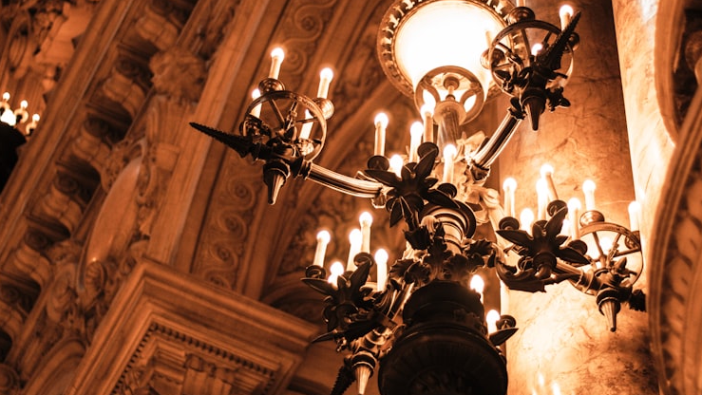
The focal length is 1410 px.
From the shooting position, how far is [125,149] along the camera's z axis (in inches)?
376

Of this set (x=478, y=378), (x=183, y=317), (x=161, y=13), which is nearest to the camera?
(x=478, y=378)

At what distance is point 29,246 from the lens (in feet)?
34.6

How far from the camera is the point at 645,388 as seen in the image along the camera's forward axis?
4.11 m

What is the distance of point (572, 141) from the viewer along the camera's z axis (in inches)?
196

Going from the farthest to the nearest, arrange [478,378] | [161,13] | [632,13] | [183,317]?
[161,13]
[183,317]
[632,13]
[478,378]

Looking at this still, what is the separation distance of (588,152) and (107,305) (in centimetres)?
408

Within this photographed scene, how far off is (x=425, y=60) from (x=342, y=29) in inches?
142

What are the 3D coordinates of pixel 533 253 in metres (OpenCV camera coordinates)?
(0.51, 0.16, 3.99)

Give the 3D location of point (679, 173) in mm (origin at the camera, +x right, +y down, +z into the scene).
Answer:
(608, -45, 2611)

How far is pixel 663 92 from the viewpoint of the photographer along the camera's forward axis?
9.74 feet

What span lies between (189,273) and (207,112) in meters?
1.29

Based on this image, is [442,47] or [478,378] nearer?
[478,378]

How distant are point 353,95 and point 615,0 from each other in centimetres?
401

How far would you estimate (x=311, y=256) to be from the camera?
8250 millimetres

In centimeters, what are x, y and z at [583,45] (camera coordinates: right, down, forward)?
(89, -59, 542)

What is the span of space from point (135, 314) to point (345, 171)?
189cm

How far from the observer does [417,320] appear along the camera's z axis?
3.52 meters

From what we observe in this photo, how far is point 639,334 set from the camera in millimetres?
4255

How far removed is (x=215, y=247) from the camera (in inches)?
305

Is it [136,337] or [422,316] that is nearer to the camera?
[422,316]

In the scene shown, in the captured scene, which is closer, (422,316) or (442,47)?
(422,316)

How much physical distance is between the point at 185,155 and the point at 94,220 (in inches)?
66.3
